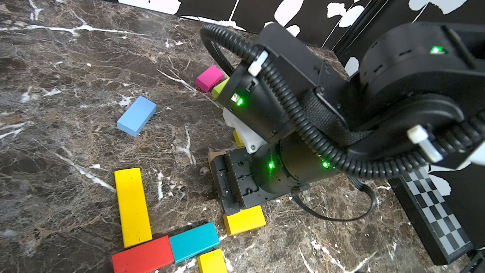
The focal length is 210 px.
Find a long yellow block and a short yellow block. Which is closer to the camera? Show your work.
Long yellow block: pixel (132, 207), depth ~ 25.8 cm
Short yellow block: pixel (244, 220), depth ~ 30.8 cm
Comparison: 25.8 < 30.8
Answer: long yellow block
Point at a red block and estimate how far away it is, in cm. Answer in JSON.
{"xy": [142, 258], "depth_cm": 23.7}
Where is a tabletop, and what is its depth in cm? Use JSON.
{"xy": [28, 142], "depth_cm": 25.6}
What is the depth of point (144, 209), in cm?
26.2
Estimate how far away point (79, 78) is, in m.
0.322
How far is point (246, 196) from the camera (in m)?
0.239
